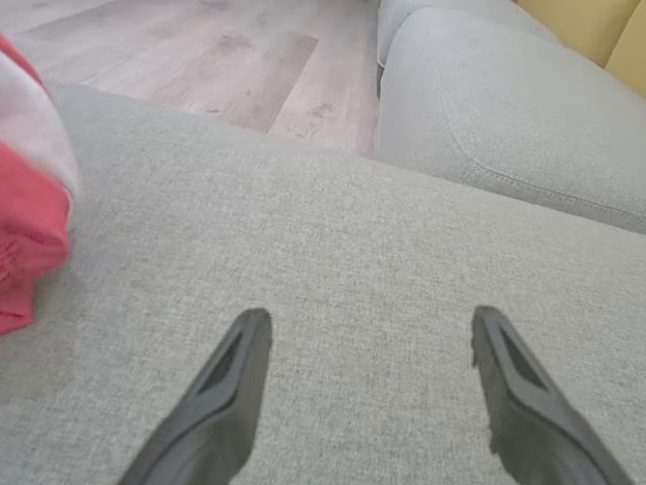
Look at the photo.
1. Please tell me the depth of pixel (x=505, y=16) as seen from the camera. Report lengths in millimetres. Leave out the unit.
1586
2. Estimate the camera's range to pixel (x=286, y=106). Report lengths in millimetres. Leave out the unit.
1500
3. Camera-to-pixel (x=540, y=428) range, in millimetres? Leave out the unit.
71
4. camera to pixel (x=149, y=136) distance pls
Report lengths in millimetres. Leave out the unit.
337
